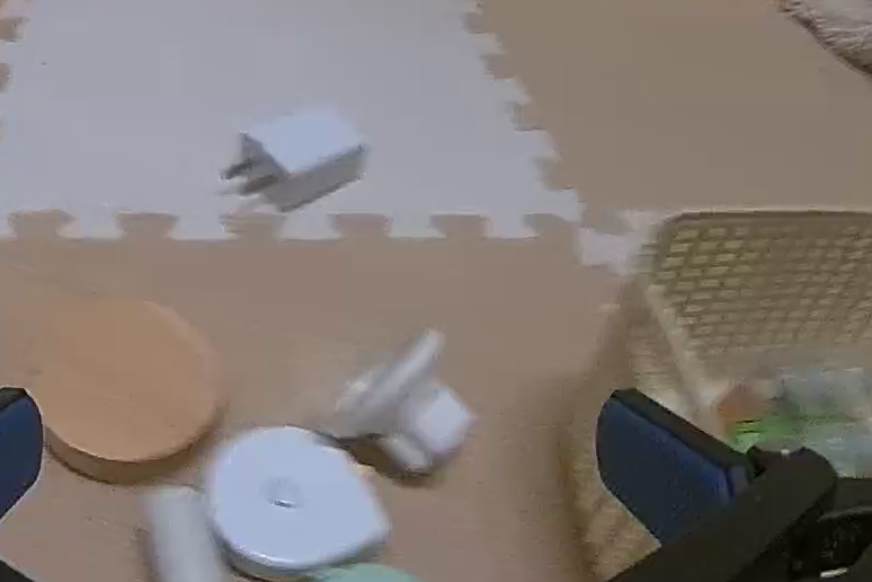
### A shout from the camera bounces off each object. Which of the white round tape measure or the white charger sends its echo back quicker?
the white round tape measure

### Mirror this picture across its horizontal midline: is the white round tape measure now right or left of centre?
left

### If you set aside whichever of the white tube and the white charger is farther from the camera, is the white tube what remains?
yes

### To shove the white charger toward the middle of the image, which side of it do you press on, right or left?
left

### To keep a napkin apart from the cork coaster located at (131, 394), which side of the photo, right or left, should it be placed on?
right

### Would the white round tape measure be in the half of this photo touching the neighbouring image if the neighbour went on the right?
no

